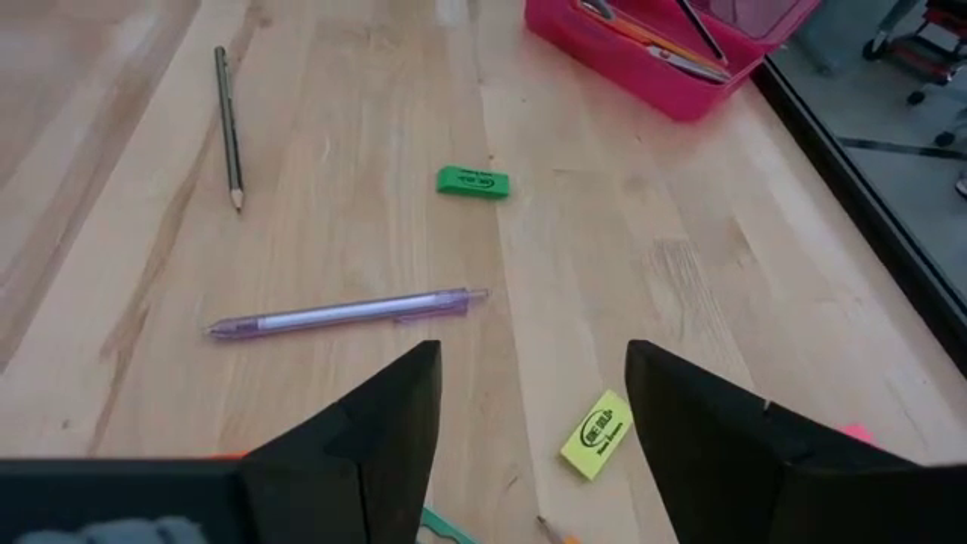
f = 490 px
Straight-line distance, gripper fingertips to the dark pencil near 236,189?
25.2 centimeters
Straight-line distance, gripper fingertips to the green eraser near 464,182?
23.5 centimeters
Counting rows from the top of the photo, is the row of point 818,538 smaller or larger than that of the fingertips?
larger
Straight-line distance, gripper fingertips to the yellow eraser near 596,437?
14.9 centimeters
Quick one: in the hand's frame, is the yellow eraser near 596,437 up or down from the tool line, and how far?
down 10.2 centimeters
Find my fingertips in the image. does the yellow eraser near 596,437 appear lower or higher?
lower
